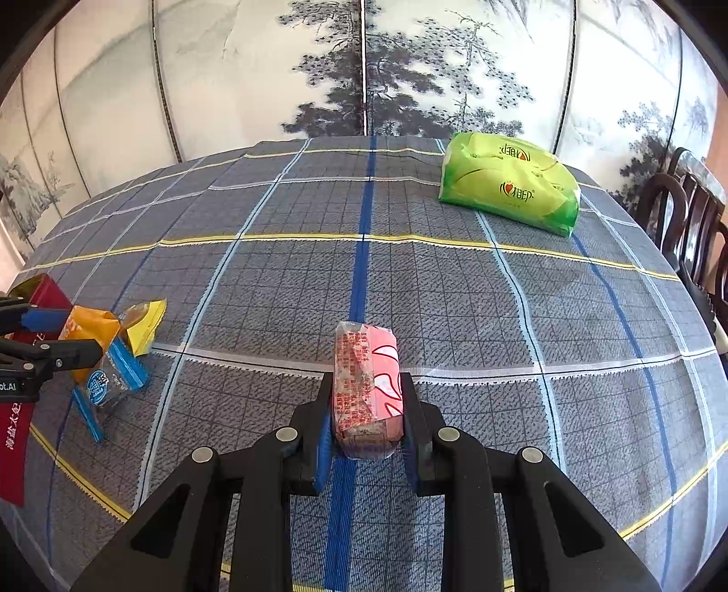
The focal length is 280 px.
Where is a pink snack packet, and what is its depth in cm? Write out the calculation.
Location: (367, 389)
Edges: (334, 390), (401, 390)
Size in the image = 401 - 334 = 67 px
Actual size ~ 2.4 cm
Distance = focal length * actual size / size in the image = 280 * 2.4 / 67 = 10.0 cm
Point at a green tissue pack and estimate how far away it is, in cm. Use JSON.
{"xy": [501, 175], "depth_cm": 19.9}
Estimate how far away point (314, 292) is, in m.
0.170
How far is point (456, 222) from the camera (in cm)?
22.1
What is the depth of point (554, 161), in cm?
20.1
